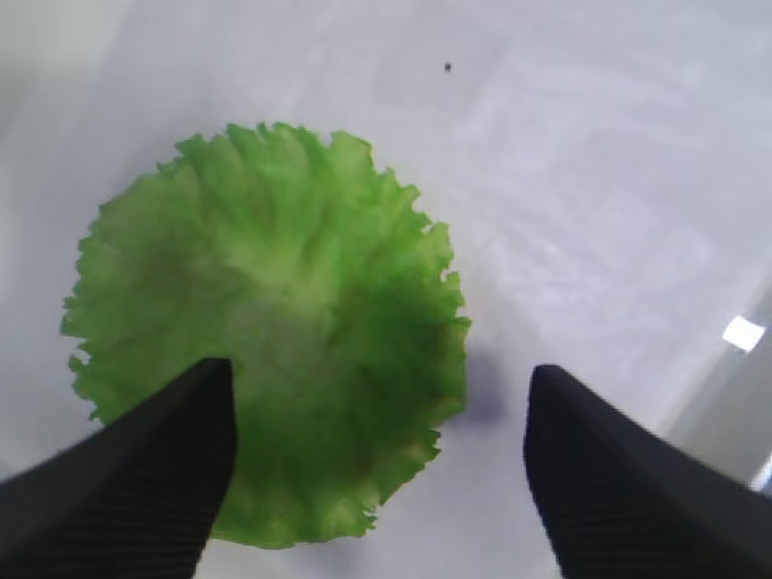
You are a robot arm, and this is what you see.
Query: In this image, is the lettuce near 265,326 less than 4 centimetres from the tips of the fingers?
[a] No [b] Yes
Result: a
